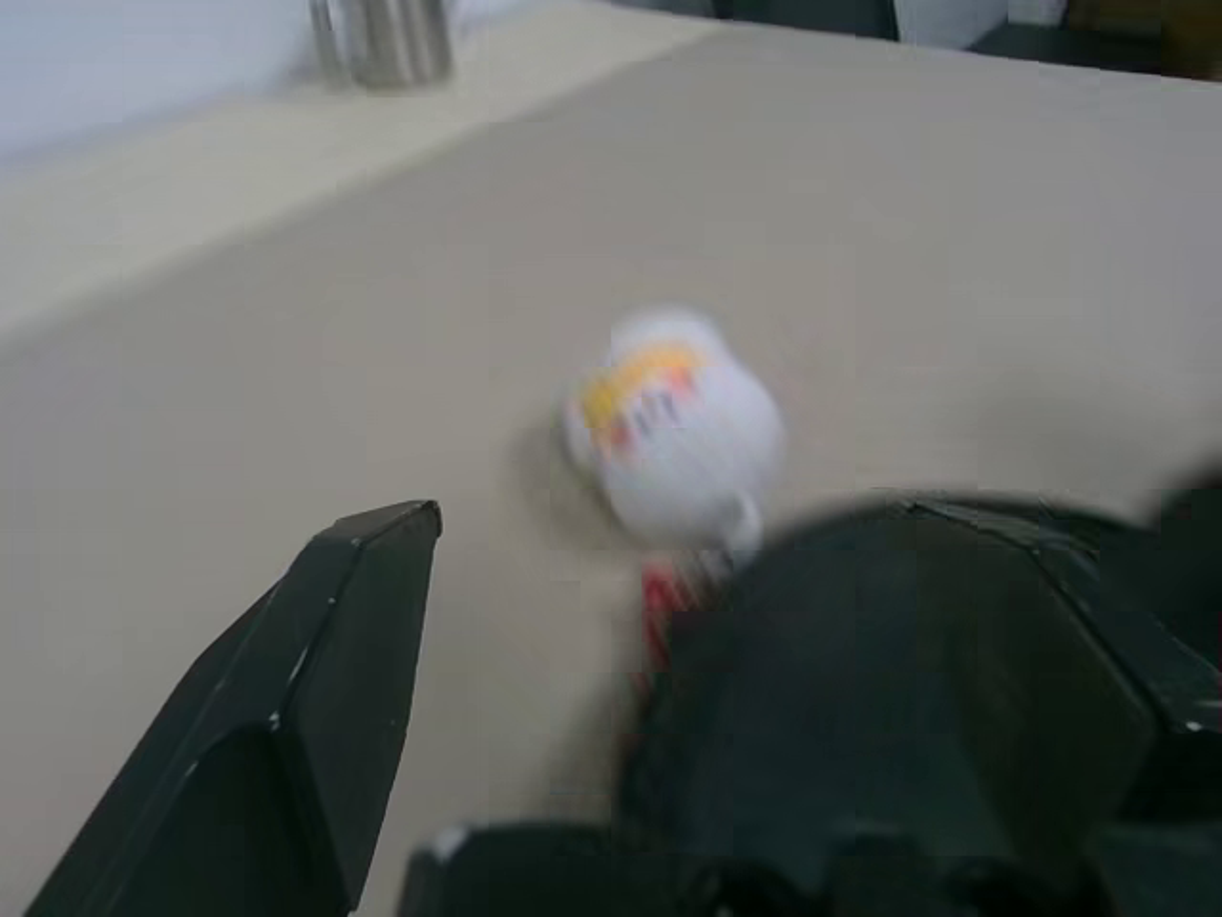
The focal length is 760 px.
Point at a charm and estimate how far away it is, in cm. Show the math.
Location: (673, 423)
Edge pixels: (607, 352), (743, 517)
Span in pixels = √((743 − 607)² + (517 − 352)²) = 214 px
Physical span ≈ 6.4 cm
Distance = focal length × physical span / span in pixels = 760 × 6.4 / 214 = 22.7 cm
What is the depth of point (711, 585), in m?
0.202
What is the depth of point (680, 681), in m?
0.174
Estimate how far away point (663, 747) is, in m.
0.162
